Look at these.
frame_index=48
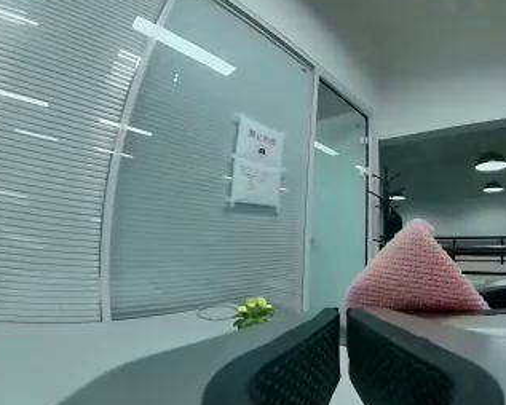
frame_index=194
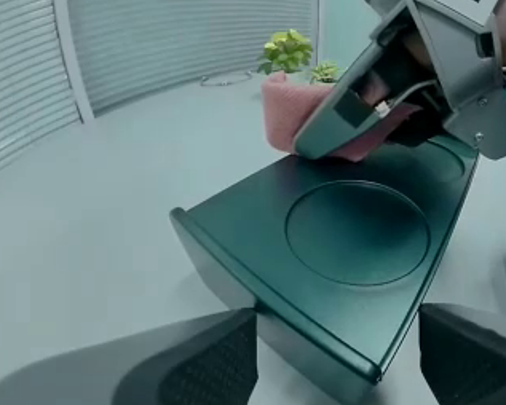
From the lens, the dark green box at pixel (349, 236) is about 105mm away.
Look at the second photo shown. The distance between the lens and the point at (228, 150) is 365mm.
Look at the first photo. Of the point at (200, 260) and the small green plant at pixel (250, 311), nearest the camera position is the small green plant at pixel (250, 311).
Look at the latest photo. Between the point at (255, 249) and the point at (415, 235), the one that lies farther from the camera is the point at (255, 249).
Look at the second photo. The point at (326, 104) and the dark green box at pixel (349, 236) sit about 77mm from each other.
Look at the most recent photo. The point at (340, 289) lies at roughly 103mm from the camera.
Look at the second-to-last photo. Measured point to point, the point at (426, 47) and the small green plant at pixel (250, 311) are 2952mm apart.
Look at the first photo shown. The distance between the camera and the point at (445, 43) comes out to 1668mm.
